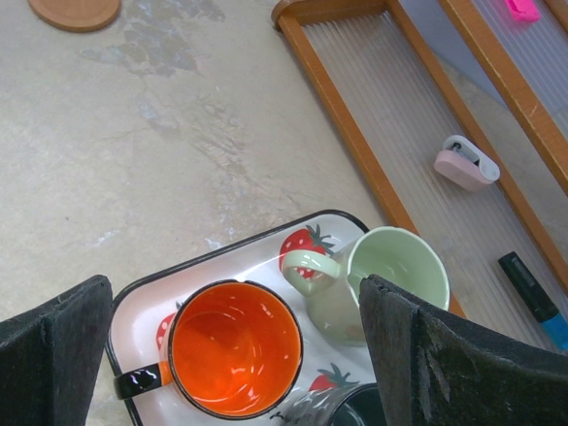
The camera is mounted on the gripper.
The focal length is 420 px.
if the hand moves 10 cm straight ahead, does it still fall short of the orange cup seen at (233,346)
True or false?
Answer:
false
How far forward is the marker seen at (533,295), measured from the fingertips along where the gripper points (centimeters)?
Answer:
I'd say 13.8 cm.
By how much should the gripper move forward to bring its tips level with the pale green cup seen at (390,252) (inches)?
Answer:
I'd say 4.9 in.
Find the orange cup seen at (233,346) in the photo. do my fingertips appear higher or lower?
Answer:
In the photo, the fingertips appear higher than the orange cup seen at (233,346).
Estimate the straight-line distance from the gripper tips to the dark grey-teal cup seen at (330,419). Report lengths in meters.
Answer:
Something like 0.168 m.
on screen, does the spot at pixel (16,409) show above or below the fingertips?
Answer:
The spot at pixel (16,409) appears below the fingertips in the picture.
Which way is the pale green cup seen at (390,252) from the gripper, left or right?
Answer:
For the pale green cup seen at (390,252), it's right.
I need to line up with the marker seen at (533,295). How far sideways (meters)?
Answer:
Estimate: 0.298 m right.
